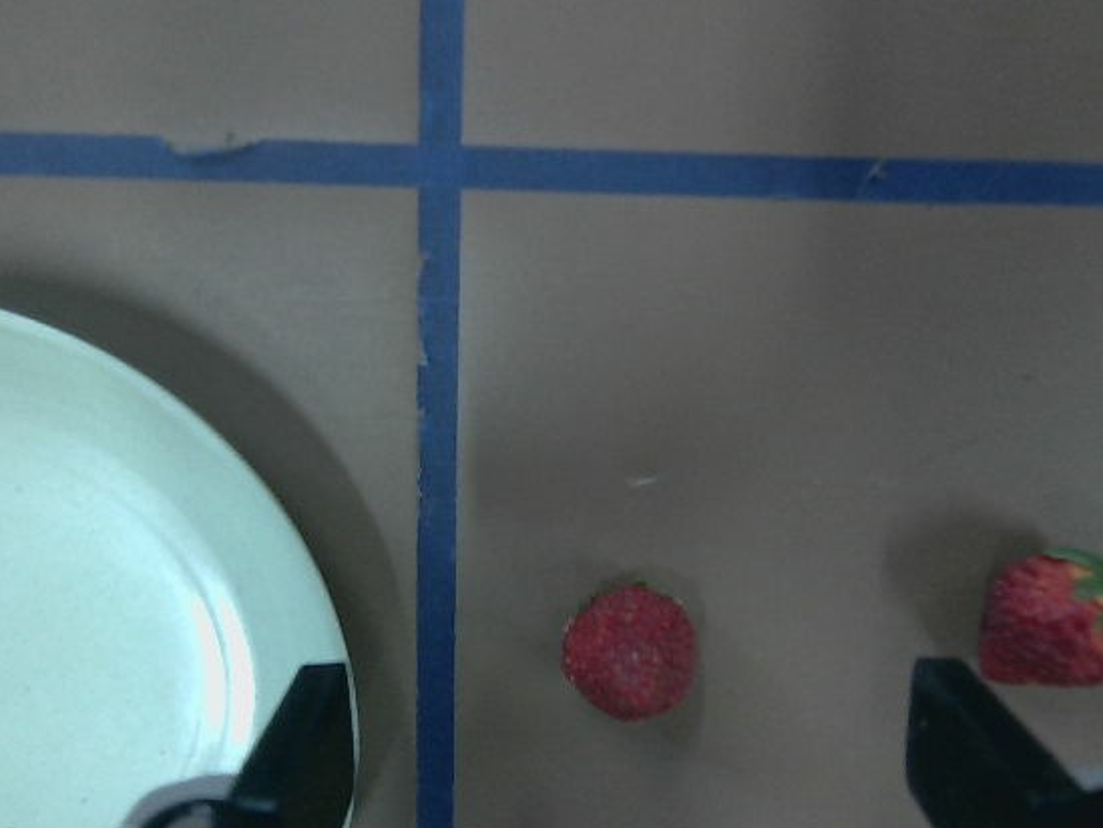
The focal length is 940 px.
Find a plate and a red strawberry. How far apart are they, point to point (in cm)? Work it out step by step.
Plate: pixel (117, 607), depth ~ 22.9 cm
Red strawberry: pixel (631, 640), depth ~ 20.9 cm
Gap in the image plane ~ 12.4 cm
Depth gap = 22.9 - 20.9 = 2.0 cm
Total distance = sqrt(gap in the image plane**2 + depth gap**2) = sqrt(12.4**2 + 2.0**2) = 12.6 cm
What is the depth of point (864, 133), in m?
0.211
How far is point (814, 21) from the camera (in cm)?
20.6
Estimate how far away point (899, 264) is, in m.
0.217
